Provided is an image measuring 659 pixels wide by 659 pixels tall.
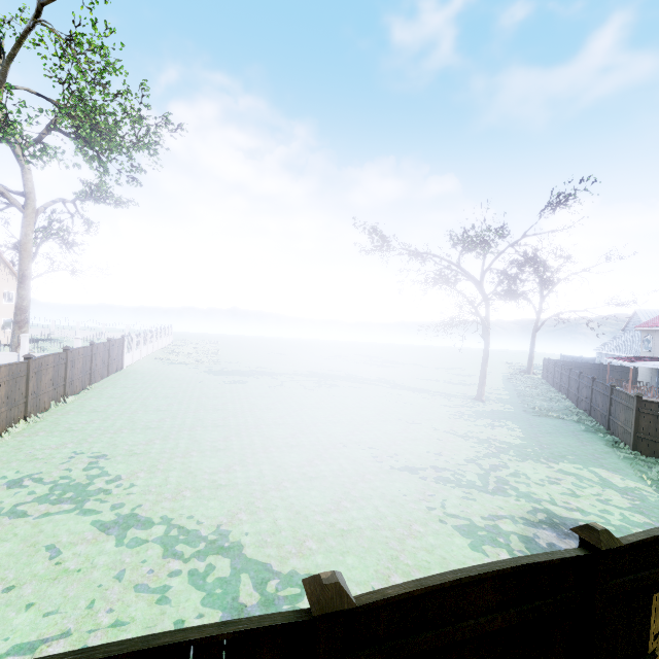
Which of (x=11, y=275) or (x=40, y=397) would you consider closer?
(x=40, y=397)

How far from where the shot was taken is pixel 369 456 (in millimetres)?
11523

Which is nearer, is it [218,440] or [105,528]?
[105,528]

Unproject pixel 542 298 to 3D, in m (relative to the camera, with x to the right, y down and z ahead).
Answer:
(25.29, -3.74, 39.19)

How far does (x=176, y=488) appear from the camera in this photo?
8.52m

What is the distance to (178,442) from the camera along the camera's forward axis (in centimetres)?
1159

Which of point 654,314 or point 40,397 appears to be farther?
point 654,314

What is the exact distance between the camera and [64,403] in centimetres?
1496

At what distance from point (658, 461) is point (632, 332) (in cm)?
4460

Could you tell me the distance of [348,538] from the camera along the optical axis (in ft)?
23.1

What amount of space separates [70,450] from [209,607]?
8134mm

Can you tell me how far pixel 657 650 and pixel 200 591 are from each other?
6.21 meters

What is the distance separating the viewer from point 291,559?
628 cm

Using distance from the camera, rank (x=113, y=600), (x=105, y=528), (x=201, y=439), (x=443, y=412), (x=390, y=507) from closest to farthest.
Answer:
(x=113, y=600)
(x=105, y=528)
(x=390, y=507)
(x=201, y=439)
(x=443, y=412)

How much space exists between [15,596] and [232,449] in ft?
21.0

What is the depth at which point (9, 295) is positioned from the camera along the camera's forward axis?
3697 centimetres

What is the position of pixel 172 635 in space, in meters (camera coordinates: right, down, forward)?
(-1.04, 2.02, 2.18)

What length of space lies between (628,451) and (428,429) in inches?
315

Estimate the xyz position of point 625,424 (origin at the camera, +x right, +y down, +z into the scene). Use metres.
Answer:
(13.26, 4.27, 14.76)

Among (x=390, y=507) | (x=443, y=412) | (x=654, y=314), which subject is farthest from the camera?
(x=654, y=314)

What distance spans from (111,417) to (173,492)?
745 centimetres

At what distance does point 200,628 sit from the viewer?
225 centimetres

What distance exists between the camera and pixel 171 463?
390 inches
